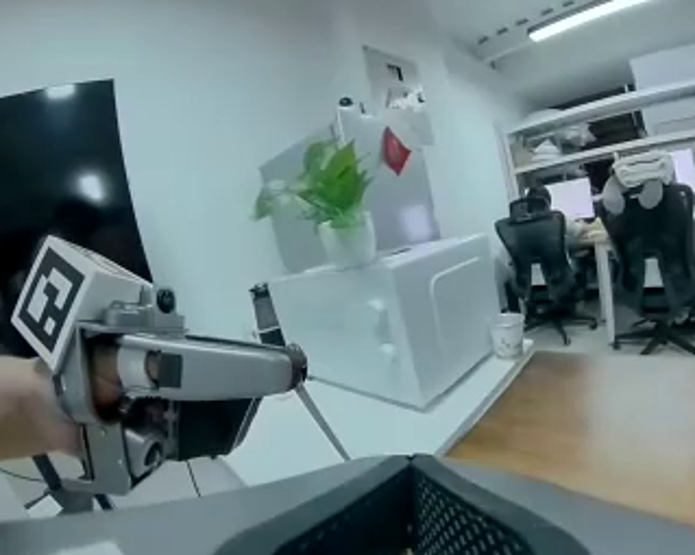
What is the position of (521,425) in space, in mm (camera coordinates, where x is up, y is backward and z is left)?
(-228, -426, -261)

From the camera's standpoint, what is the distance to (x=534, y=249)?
211.4cm

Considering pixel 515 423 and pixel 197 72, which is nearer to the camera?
pixel 515 423

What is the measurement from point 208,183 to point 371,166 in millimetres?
689

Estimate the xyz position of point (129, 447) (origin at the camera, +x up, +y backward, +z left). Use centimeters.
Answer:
(-10.4, -18.5, 14.4)

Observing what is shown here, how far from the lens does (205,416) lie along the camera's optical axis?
219 mm

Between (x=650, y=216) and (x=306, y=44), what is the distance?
79.60 inches

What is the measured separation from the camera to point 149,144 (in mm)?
1229

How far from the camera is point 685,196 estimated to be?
1.03m

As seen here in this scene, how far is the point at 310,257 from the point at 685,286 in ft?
6.06

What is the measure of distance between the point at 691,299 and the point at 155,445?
2.06 m

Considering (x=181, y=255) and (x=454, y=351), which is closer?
(x=454, y=351)

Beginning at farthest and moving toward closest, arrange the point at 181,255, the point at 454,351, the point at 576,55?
1. the point at 576,55
2. the point at 181,255
3. the point at 454,351

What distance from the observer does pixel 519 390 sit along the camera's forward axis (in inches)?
20.35

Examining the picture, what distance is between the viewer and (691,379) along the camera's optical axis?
1.101ft

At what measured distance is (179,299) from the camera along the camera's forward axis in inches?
49.46

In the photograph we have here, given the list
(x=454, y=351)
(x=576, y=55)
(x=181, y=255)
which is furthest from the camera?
(x=576, y=55)

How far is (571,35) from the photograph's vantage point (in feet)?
8.33

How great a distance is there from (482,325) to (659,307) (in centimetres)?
148.8

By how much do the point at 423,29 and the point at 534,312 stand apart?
8.170ft

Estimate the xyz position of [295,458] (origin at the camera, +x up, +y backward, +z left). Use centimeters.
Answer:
(-28.8, -49.2, 9.3)

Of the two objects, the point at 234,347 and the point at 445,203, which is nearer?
the point at 234,347

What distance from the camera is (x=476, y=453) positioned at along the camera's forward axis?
0.40 meters
